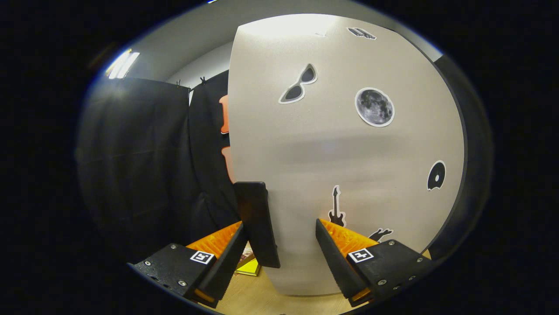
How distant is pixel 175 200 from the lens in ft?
1.998

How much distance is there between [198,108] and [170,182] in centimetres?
57.5

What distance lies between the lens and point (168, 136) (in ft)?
2.009

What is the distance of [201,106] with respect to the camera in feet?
2.565

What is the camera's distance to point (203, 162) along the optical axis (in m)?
0.729

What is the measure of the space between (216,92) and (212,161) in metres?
0.559

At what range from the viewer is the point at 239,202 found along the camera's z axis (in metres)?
0.127

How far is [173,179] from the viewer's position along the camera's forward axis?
622mm

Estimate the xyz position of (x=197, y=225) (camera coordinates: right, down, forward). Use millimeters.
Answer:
(-497, 414, 648)

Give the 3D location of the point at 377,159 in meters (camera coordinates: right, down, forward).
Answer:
(0.087, -0.004, 0.111)

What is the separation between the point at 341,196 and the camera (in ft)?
0.407

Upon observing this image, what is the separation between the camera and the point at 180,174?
65.6 cm

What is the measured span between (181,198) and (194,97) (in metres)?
0.794

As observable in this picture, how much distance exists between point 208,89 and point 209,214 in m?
0.953

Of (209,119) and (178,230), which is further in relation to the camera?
(209,119)

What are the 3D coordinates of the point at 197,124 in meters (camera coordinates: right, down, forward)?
(-0.548, -0.282, 0.763)

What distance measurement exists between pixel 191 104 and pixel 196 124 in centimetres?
21.0

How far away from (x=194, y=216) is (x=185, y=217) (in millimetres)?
64

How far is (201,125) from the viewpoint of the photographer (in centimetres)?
76.2
